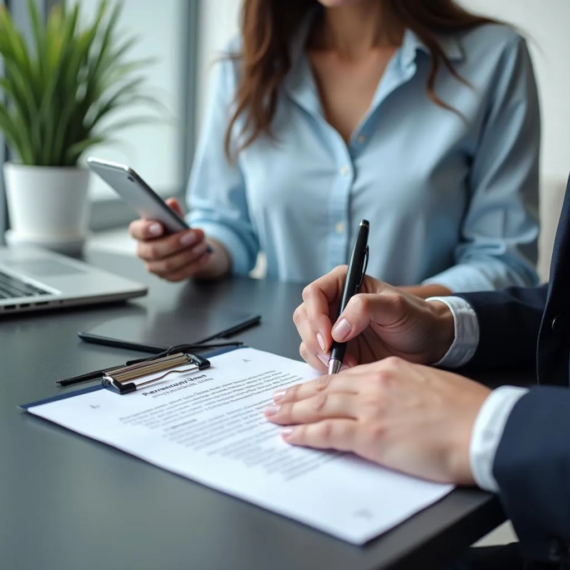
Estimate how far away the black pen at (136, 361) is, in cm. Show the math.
Opposite edges: (56, 384), (239, 341)
Actual size across the view ≈ 18.6 cm
Size in the image = √((239 - 56)² + (384 - 341)²) = 188 px
Focal length ≈ 750 px
Distance from the camera = focal length × actual size / size in the image = 750 × 18.6 / 188 = 74.2 cm
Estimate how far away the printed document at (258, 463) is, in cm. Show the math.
Opposite edges: (27, 407), (451, 489)
Actual size across the view ≈ 32.7 cm
Size in the image = √((451 - 27)² + (489 - 407)²) = 432 px
Distance from the camera = focal length × actual size / size in the image = 750 × 32.7 / 432 = 56.8 cm
